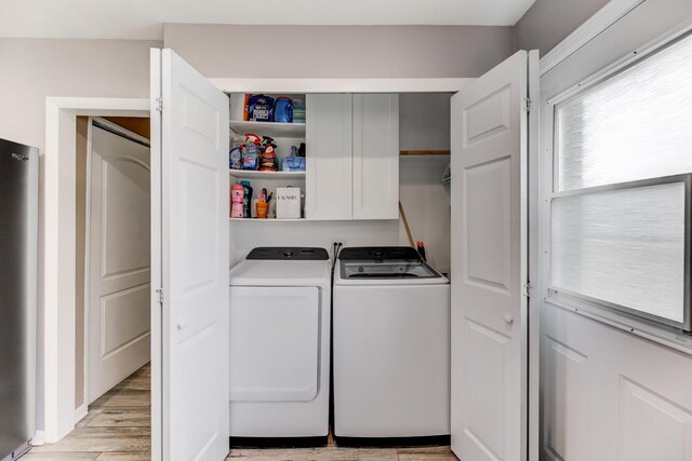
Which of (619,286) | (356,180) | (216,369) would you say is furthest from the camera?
(356,180)

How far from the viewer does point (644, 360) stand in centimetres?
107

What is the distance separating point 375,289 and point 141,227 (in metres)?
2.22

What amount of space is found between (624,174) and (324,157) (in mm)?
1675

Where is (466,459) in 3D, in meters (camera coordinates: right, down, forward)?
(0.63, 1.19, 1.71)

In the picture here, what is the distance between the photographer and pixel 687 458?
954 millimetres

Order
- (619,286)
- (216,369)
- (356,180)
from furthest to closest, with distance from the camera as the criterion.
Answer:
(356,180) → (216,369) → (619,286)

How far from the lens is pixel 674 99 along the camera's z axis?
100 cm

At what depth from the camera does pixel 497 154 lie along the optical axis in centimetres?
145

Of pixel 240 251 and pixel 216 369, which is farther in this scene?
pixel 240 251

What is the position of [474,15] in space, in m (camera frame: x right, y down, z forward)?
(0.69, -1.15, 1.77)

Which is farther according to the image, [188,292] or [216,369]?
[216,369]

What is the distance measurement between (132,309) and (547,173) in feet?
10.3

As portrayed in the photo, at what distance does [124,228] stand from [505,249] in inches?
109

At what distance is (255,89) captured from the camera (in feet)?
5.91

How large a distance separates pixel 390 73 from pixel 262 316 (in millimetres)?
1542

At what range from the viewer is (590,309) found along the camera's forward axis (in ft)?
4.28

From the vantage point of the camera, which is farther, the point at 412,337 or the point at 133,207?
the point at 133,207

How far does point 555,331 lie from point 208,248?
5.44 ft

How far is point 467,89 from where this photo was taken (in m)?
1.66

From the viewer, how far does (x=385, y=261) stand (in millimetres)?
2373

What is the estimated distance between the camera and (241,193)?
2328 mm

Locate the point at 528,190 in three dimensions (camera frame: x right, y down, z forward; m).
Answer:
(0.73, -0.16, 1.33)
